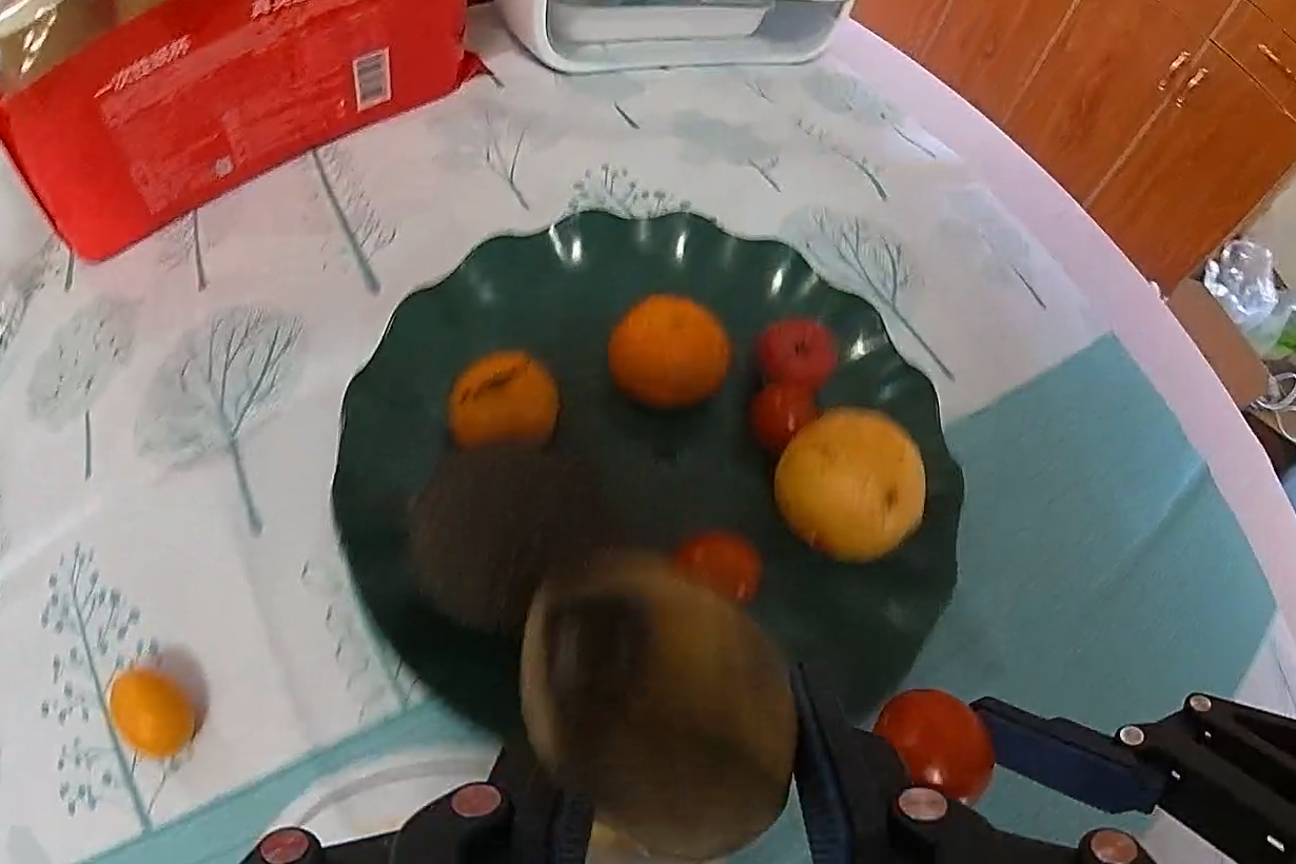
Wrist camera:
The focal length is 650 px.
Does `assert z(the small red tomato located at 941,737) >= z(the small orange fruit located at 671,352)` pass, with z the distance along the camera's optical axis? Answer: no
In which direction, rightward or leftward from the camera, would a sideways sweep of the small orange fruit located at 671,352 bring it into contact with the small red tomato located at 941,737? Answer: rightward
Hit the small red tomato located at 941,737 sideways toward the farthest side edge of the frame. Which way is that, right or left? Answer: left
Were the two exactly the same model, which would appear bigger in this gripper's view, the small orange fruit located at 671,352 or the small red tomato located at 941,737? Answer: the small red tomato
